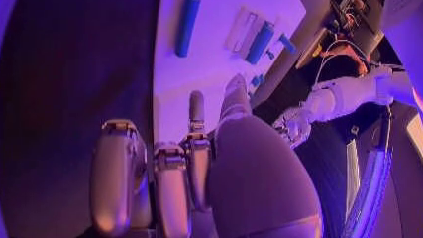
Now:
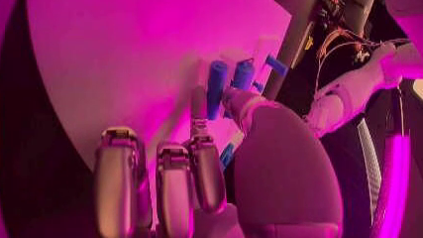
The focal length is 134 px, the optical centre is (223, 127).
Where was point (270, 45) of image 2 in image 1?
[285, 26]
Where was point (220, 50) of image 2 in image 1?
[253, 7]
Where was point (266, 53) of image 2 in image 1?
[281, 31]
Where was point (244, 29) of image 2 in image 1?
[270, 1]
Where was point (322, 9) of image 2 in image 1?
[334, 19]
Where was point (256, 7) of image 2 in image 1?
out of view
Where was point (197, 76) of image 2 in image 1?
[236, 17]
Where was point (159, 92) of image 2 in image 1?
[215, 11]
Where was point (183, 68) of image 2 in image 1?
[232, 5]
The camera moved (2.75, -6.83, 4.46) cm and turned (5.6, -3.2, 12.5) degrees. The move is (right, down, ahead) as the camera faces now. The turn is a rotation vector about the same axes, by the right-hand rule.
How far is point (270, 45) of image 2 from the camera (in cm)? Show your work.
Match in image 1: (285, 26)
Lens distortion: too large to triangulate
Depth by eye ≈ 24.0 cm
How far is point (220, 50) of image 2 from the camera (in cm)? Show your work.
Match in image 1: (253, 7)
Lens distortion: too large to triangulate
Depth by eye ≈ 13.3 cm
